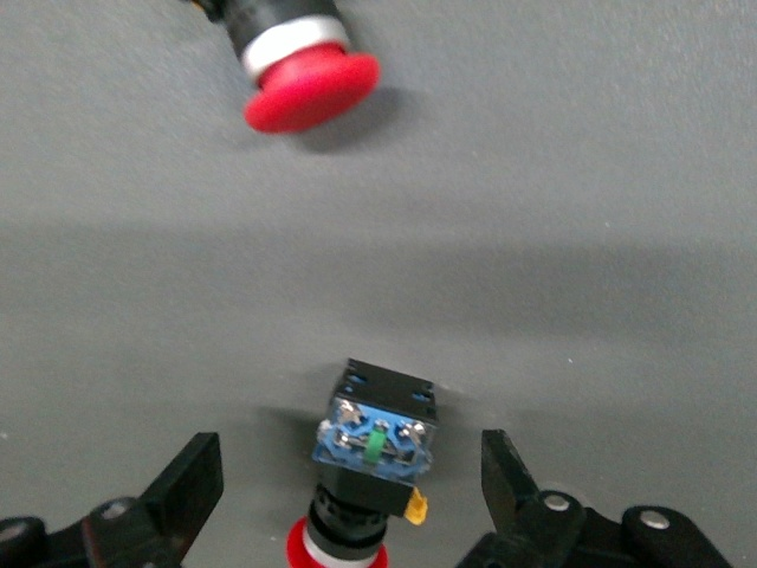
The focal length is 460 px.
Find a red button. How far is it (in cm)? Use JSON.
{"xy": [319, 82], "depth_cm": 11.4}
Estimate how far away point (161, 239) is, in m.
0.160
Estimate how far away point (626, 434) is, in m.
0.169
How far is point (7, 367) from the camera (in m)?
0.180
